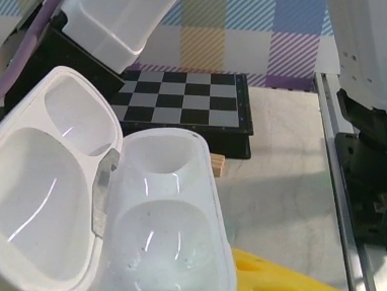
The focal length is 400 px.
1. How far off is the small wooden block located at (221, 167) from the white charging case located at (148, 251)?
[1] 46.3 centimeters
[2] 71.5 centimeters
[1] 46.3 centimeters
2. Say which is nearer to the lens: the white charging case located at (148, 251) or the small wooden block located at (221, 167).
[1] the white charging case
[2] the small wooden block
[1] the white charging case
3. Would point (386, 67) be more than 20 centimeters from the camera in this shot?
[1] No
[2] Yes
[2] Yes
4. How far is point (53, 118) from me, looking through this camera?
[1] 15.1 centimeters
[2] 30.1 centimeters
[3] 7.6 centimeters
[3] 7.6 centimeters
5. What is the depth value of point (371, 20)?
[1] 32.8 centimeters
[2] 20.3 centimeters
[1] 32.8 centimeters
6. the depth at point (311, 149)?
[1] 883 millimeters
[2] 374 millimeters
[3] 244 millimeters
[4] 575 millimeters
[4] 575 millimeters
